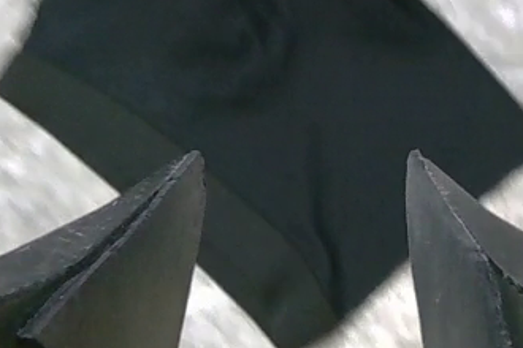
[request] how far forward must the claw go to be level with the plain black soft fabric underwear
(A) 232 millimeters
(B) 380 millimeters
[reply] (A)
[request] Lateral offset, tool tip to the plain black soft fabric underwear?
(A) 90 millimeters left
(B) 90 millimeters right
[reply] (A)
